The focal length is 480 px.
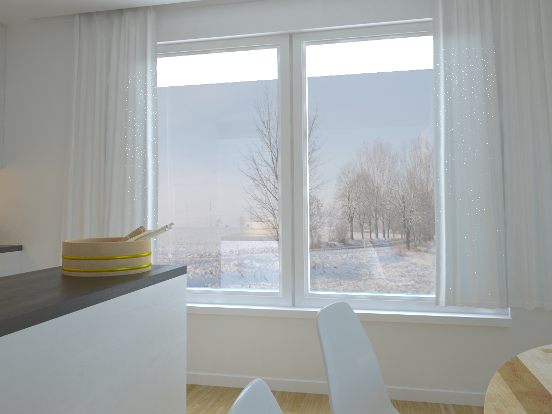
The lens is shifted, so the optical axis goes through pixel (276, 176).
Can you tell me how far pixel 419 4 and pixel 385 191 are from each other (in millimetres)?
1264

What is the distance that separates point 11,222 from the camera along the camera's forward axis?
373cm

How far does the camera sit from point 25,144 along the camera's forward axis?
3.75m

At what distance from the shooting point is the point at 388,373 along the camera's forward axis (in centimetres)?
306

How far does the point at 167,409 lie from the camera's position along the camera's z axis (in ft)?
6.81

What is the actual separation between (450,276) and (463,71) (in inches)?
50.2

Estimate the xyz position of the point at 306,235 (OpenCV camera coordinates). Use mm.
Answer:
(211, 408, 3306)

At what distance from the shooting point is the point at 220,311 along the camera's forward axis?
10.7ft

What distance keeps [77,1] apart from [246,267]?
225 centimetres

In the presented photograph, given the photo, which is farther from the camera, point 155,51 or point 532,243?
point 155,51

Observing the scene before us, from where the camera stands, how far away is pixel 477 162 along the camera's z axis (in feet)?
9.65

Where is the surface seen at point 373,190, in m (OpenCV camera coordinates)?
(0.66, 0.09, 3.24)

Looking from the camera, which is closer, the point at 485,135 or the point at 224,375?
the point at 485,135

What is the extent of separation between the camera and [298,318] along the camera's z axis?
321cm

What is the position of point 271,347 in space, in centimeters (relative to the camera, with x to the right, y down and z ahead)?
(-3, 116, 323)

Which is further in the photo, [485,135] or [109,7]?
[109,7]

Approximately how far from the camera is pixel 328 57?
3365 mm

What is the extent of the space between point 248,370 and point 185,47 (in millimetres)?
2363

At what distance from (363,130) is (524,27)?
116cm

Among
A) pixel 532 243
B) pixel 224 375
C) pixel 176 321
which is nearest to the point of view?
pixel 176 321

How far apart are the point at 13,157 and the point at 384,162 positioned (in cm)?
286

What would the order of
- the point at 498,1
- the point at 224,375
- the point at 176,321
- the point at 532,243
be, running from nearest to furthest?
the point at 176,321
the point at 532,243
the point at 498,1
the point at 224,375

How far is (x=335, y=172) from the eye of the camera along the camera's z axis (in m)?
3.30
